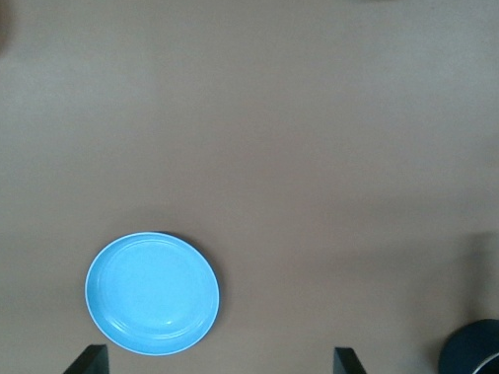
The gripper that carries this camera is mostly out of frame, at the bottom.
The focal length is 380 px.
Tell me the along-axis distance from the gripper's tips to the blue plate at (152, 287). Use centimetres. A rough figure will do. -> 41
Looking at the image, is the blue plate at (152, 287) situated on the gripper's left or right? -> left
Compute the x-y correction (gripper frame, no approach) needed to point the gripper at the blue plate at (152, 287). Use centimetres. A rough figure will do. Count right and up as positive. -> -13, -9
